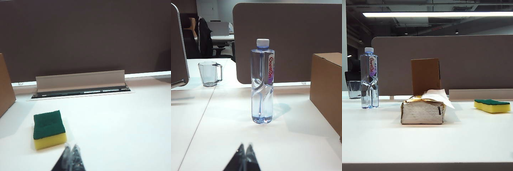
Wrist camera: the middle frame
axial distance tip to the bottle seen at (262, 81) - 0.311 meters
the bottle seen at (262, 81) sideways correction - right 0.010 meters
